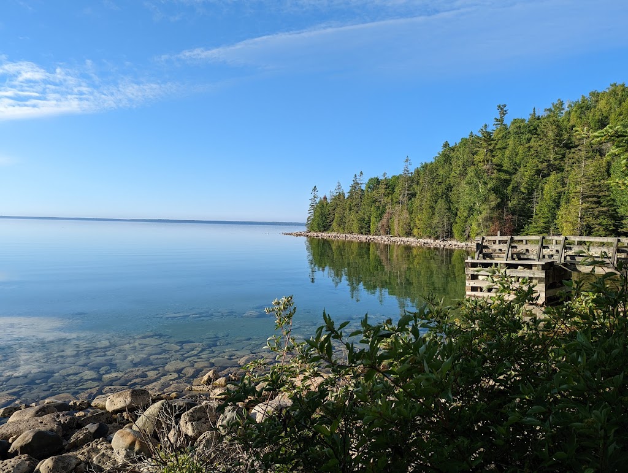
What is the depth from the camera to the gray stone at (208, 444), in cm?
429.3
